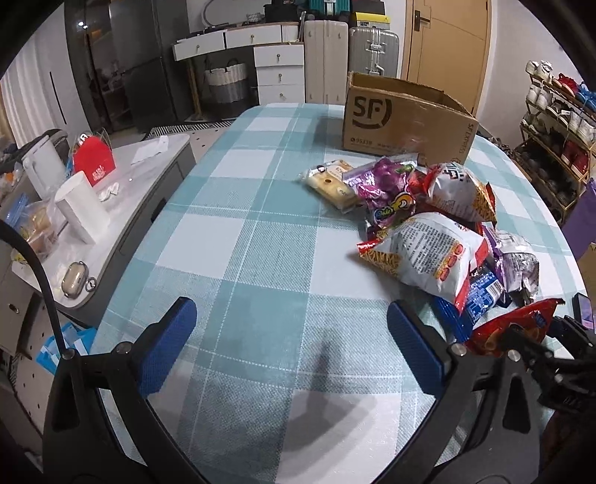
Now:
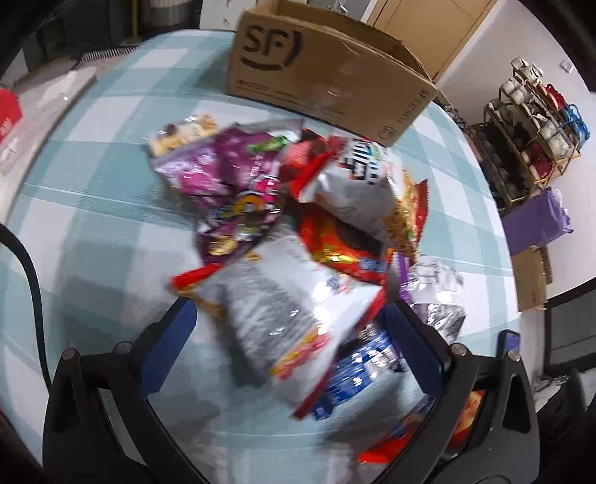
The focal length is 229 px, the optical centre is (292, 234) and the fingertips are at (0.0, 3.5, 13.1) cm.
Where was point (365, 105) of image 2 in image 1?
[437, 145]
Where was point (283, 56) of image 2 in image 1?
[381, 117]
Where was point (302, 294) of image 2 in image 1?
[444, 227]
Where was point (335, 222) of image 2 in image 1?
[443, 213]
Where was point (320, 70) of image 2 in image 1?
[404, 125]
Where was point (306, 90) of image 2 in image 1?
[397, 141]
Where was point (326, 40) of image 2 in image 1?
[405, 102]
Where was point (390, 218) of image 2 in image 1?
[476, 200]
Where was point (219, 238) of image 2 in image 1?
[382, 228]
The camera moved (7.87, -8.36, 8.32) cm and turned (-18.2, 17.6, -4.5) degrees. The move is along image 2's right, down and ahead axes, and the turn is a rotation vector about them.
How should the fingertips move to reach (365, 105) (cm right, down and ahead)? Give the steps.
Match in image 1: (437, 145)
Lens distortion: large, but it has little effect on this depth
Corrected for the turn = (437, 145) rotated by (18.2, -17.6, 4.5) degrees = (377, 78)
Parallax in y = 78 − 105 = -27 px
Pixels from centre = 78 − 234 = -156 px
Depth = (focal length × move down − pixels from centre × move ahead) / parallax = (229 × (-8.36) − (-156) × 8.32) / (-27) = (-1914.44 − (-1297.92)) / (-27) = -616.52 / (-27) = 22.8 cm
Right of the camera ≈ 8.7 cm
Down from the camera ≈ -15.2 cm
Offset = (right, down, depth) − fingertips = (8.7, -15.2, 22.8) − (0.0, 3.5, 13.1) = (8.7, -18.7, 9.7) cm
If I closed now, would that point be between the fingertips? no
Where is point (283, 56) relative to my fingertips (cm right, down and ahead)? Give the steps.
Match in image 1: (381, 117)
Lens distortion: too large to triangulate
Estimated depth ≈ 19.2 cm
Right of the camera ≈ -1.0 cm
Down from the camera ≈ -19.3 cm
Offset = (right, down, depth) − fingertips = (-1.0, -19.3, 19.2) − (0.0, 3.5, 13.1) = (-1.0, -22.8, 6.1) cm
If I closed now, would that point be between the fingertips? no
